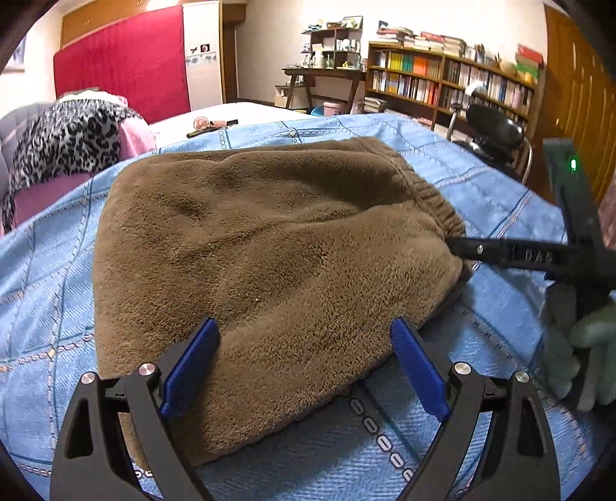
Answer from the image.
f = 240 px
Prompt: Would you say the bookshelf at (442, 84) or the folded pants at (269, 251) is farther from the camera? Tell me briefly.
Response: The bookshelf is further away.

Prompt: Point (463, 206): more than 150 millimeters from the lens or not?
Response: yes

Prompt: Does point (169, 375) fall at a range of less than 150 millimeters from the camera?
Response: yes

Prompt: Find the depth of point (406, 348). [mm] Tell me briefly.
Response: About 91 millimeters.

Prompt: please estimate depth for point (225, 296)
[mm] Tell me briefly.
Response: Maybe 119 millimeters.

Prompt: Determine whether point (393, 130) or point (340, 101) is closer to the camera. Tell me briefly.
Response: Point (393, 130), it seems.

Prompt: distance from the folded pants at (269, 251) to the bookshelf at (442, 84)? [mm] Tell me briefly.
Response: That's roughly 2188 millimeters.

